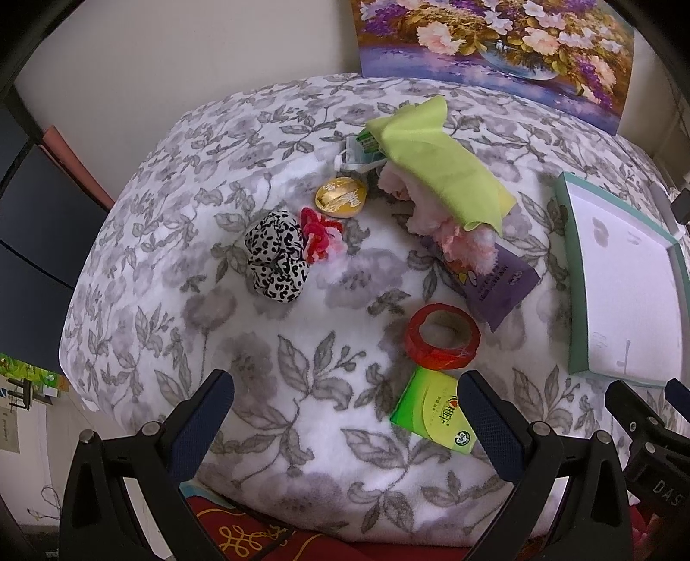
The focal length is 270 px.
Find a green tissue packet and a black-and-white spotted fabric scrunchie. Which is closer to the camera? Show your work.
Green tissue packet: at (434, 417), depth: about 15.8 cm
Black-and-white spotted fabric scrunchie: at (276, 262), depth: about 21.6 cm
Comparison: 15.8 < 21.6
Closer to the camera: green tissue packet
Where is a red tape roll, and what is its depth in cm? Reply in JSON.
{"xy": [443, 338], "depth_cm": 20.0}
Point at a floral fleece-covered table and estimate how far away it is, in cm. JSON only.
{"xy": [268, 371], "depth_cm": 21.4}
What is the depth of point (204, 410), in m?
0.078
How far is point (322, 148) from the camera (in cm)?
28.8
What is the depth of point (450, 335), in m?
0.199
